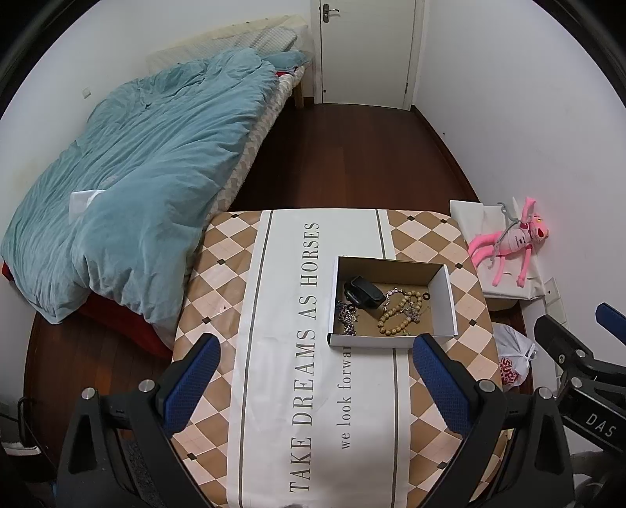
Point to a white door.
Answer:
[364,51]

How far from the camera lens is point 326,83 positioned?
1705mm

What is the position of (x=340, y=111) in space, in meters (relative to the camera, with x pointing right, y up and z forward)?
(0.220, 1.344, 1.775)

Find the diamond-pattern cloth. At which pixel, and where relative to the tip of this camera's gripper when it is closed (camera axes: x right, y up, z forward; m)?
(305, 391), offset (-0.013, -0.147, 0.184)

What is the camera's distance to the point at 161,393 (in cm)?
6.2

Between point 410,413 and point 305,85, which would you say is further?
point 305,85

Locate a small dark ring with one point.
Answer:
(425,296)

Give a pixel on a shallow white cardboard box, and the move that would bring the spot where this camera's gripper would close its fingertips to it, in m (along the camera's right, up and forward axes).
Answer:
[446,297], offset (0.197, -0.012, 0.189)

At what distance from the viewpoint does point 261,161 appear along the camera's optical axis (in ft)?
4.450

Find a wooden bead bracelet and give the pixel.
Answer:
(397,317)

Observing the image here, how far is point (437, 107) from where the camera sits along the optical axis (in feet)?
4.398

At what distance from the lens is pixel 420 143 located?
1489mm

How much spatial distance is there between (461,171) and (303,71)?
4.285ft

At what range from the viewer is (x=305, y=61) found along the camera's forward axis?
53.01 inches

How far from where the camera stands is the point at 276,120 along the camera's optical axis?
1.696 metres

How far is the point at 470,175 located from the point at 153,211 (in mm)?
1461

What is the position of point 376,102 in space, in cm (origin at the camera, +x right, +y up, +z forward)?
(58.6, 154.8, 182.7)

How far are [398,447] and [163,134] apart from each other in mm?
948

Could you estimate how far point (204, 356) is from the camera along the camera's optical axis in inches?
3.57

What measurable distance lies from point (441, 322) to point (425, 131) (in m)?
1.924

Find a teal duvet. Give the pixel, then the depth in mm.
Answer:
(149, 176), 364 mm

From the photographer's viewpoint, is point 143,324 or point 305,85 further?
point 305,85
